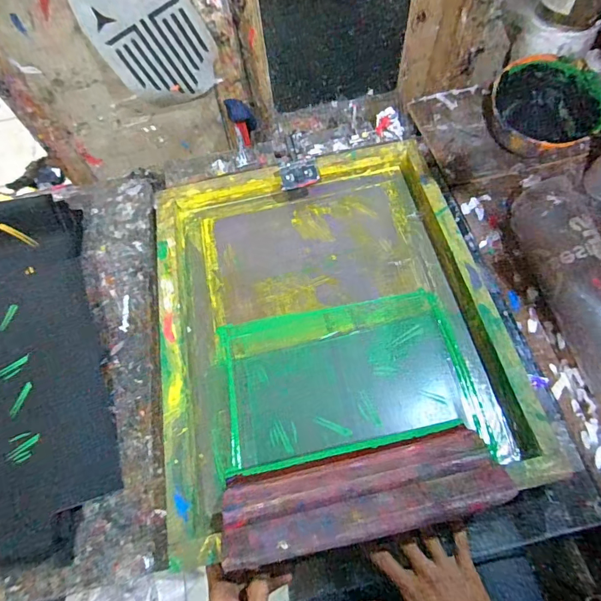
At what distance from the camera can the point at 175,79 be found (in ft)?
2.27

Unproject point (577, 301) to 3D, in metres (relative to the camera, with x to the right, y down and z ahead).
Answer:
(0.365, 0.001, 0.538)

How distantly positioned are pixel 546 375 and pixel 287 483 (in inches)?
15.03

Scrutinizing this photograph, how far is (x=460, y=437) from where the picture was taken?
0.48 meters

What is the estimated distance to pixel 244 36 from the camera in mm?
738

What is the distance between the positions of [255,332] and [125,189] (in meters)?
0.40

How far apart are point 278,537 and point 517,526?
0.984ft

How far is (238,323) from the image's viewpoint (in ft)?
1.98

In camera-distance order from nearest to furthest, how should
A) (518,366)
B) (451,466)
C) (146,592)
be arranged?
(451,466), (518,366), (146,592)

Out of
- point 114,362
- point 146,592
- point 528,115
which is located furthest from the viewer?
point 146,592

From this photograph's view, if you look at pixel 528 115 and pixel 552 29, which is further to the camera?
pixel 528 115

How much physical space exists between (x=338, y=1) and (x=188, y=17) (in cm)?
37.0

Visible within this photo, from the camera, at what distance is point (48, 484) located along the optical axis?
0.53 metres

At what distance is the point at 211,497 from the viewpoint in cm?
49.7

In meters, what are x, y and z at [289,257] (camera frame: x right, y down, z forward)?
(-0.018, -0.070, 0.657)

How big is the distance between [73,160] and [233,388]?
0.59m

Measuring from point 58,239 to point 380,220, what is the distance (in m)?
0.53

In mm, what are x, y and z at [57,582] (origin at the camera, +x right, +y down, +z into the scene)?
(-292, 339, 491)

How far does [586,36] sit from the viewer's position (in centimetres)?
65.1

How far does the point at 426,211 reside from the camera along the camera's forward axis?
0.65 meters

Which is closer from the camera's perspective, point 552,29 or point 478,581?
point 478,581

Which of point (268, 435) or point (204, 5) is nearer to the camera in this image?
point (268, 435)

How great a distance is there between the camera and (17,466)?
0.53 meters
